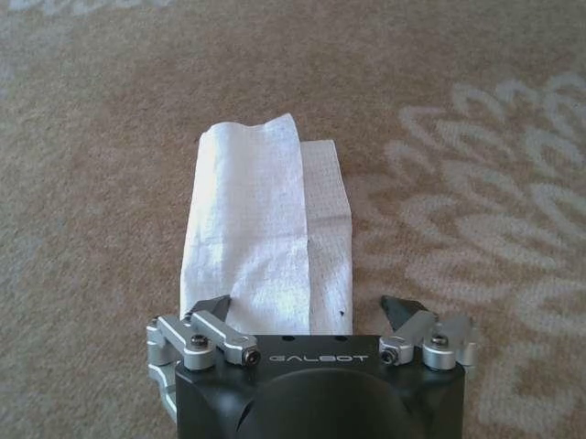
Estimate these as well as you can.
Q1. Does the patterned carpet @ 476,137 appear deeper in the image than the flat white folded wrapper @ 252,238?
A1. Yes.

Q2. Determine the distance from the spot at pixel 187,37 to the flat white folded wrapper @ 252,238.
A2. ~10.8 inches.

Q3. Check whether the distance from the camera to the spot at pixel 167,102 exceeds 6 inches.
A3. Yes.

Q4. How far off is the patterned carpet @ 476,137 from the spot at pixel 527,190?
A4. ~2.3 inches.

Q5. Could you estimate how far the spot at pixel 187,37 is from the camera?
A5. ~15.0 inches.

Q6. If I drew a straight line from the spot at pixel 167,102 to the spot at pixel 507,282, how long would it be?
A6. ~12.0 inches.

